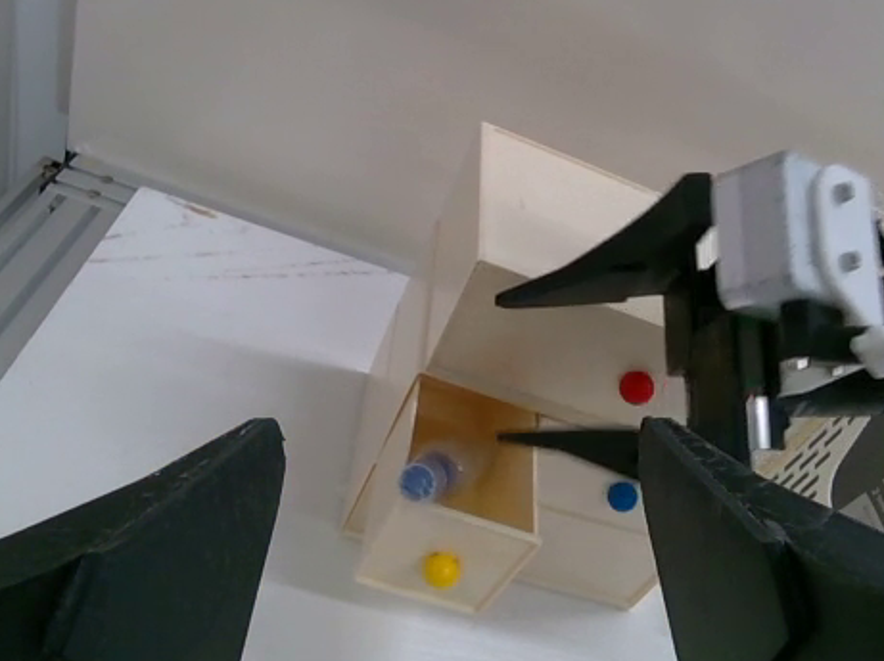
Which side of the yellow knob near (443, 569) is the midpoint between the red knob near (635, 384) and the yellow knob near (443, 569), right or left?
Right
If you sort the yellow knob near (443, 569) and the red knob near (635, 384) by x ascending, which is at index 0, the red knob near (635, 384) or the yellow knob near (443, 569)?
The yellow knob
